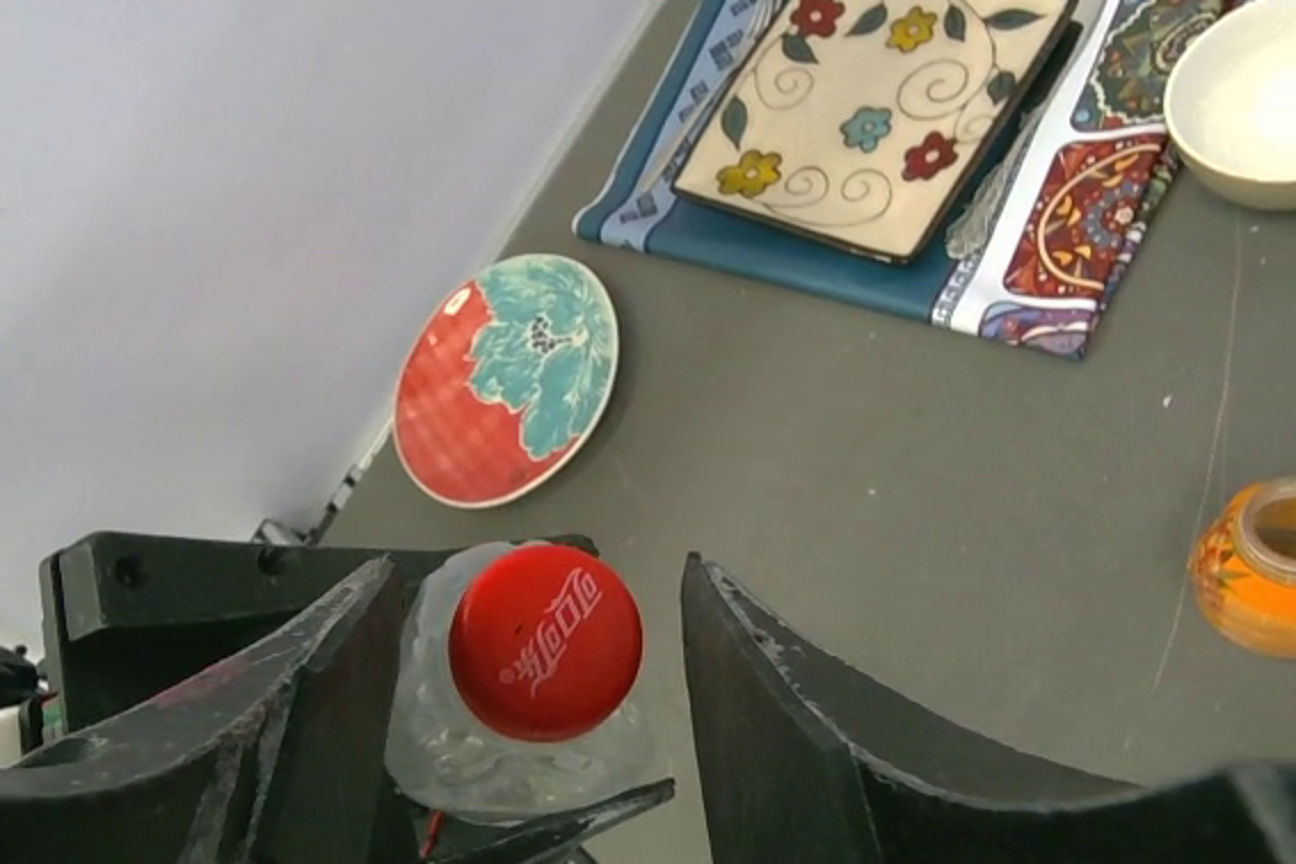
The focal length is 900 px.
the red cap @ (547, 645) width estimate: 0.030 m
